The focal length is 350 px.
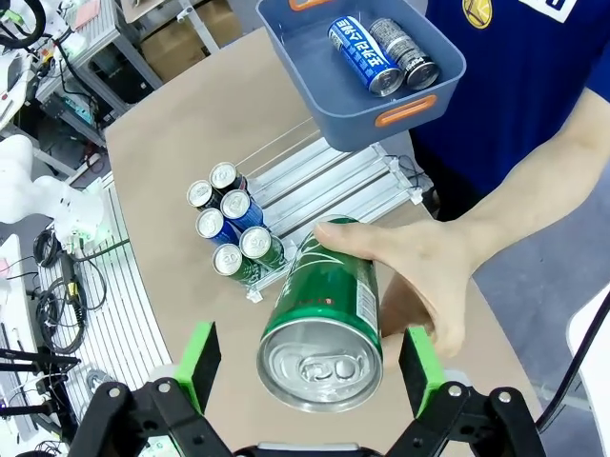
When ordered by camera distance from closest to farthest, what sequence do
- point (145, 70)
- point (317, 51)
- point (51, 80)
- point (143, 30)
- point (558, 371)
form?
point (317, 51) < point (558, 371) < point (51, 80) < point (145, 70) < point (143, 30)

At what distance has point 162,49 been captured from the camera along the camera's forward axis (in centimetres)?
167.5

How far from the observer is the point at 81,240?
904mm

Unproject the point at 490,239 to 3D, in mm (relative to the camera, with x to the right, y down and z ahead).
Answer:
(155, 1, 257)

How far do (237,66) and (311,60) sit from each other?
1.546 ft

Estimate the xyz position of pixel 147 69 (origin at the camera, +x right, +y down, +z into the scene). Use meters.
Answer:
(-0.895, -0.961, 1.659)

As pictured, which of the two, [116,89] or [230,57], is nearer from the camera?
[230,57]

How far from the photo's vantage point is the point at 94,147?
2032mm

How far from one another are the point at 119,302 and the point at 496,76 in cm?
102.2

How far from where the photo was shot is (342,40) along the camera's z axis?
16.49 inches

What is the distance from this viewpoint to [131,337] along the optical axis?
2.744ft

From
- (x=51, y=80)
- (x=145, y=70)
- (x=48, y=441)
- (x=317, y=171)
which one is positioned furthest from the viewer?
(x=145, y=70)

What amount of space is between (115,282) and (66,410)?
481 mm

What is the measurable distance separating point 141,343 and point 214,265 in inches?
18.72

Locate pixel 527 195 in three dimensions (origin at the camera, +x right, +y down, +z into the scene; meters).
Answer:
(0.207, -0.039, 0.270)

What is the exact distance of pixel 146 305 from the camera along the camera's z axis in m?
0.854

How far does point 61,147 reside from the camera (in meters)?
2.080

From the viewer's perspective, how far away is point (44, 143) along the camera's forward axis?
2066 millimetres

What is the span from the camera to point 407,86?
1.335 feet

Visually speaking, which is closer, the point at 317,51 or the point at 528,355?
the point at 317,51

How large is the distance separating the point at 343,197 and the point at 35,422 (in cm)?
120.1

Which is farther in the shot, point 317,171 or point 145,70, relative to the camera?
point 145,70

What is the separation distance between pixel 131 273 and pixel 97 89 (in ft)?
4.374
